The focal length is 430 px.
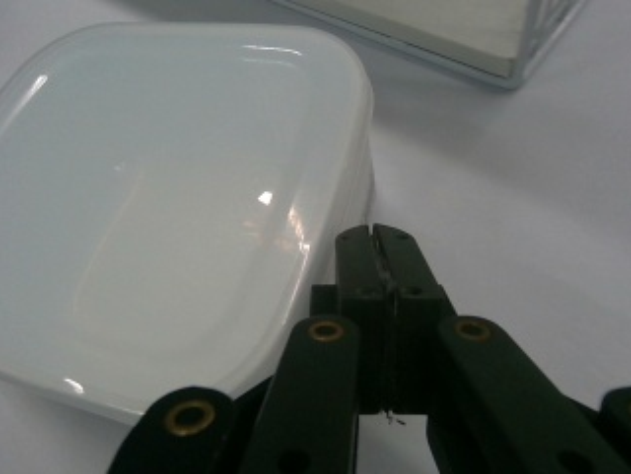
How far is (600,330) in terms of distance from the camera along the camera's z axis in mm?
128

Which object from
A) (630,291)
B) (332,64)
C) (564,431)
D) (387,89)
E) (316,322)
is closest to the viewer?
(564,431)

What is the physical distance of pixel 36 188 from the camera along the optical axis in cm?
17.0

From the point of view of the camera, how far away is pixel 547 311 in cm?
13.5

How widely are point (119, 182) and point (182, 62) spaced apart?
0.055 metres

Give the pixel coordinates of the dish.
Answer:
(144, 198)

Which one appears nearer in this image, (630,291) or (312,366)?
(312,366)

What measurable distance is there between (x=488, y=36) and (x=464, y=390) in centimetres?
16.2

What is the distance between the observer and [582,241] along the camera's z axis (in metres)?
0.142

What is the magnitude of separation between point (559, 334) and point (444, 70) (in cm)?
12.2

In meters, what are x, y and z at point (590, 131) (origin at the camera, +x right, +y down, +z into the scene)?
(0.106, -0.041, 0.159)

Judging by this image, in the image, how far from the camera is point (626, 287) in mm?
132

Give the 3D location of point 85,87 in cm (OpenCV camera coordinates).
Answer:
(-9.5, -6.2, 18.1)

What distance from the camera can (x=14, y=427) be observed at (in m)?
0.164

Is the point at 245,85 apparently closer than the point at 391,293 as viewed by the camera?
No

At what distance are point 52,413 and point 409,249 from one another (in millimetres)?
151

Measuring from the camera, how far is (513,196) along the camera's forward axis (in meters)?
0.155

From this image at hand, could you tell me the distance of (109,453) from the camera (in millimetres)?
151
